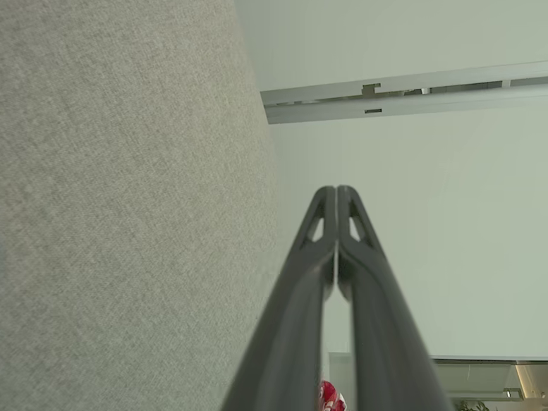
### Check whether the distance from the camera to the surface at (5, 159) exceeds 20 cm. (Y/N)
N

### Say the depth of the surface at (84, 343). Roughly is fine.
17 cm

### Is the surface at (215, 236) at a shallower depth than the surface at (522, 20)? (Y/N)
Y

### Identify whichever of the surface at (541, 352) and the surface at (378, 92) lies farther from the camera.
The surface at (541, 352)

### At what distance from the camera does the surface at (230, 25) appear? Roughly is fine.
31 cm

